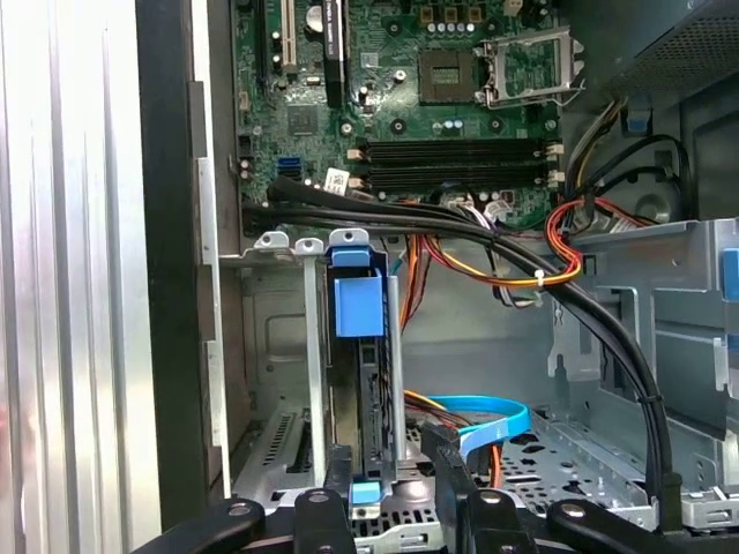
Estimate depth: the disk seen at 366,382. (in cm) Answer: That's 21.0 cm.
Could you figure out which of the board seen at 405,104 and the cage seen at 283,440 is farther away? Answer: It's the board.
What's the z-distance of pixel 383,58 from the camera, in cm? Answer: Around 34.6 cm.
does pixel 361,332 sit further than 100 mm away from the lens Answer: yep
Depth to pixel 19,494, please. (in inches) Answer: That's 13.8 in.
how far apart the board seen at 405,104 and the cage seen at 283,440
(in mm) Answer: Looks like 256 mm.
